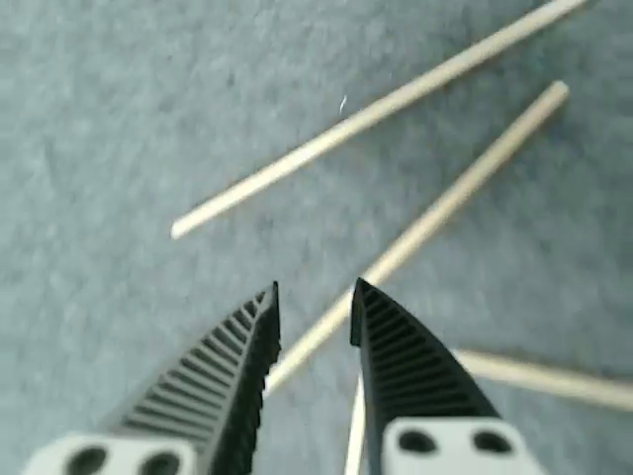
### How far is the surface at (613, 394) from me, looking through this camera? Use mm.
In camera coordinates, the surface at (613, 394) has a depth of 171 millimetres.

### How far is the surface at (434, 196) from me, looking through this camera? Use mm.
In camera coordinates, the surface at (434, 196) has a depth of 199 millimetres.

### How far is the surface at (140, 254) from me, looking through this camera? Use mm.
In camera coordinates, the surface at (140, 254) has a depth of 248 millimetres.

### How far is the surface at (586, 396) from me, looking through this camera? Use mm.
In camera coordinates, the surface at (586, 396) has a depth of 175 millimetres.

